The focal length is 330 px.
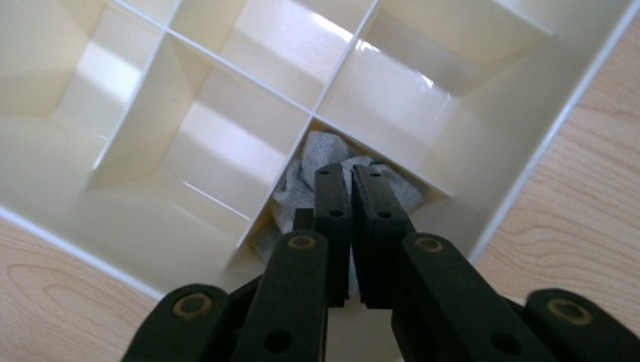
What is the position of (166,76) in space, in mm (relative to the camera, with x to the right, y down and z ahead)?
(-58, -41, 125)

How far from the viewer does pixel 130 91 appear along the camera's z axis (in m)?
0.158

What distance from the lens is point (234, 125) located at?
0.159m

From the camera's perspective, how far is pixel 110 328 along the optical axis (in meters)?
0.173

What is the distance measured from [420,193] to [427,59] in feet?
0.242

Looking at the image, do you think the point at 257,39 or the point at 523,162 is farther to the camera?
the point at 257,39

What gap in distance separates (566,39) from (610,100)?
0.300ft

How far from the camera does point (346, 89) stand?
0.157 metres

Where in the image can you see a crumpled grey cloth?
(313, 151)

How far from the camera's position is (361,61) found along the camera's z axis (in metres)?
0.156

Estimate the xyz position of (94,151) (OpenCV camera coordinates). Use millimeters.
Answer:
(-102, -14, 149)

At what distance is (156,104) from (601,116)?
0.206 metres

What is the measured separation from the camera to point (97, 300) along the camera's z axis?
0.562 feet

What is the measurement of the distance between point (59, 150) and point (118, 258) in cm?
7.4

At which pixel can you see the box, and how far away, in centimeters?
[153,219], 12.4 centimeters

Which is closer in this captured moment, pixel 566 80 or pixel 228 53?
pixel 566 80

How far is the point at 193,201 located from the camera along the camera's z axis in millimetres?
157

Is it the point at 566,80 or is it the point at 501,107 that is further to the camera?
the point at 501,107

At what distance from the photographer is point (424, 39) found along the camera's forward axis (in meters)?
0.155
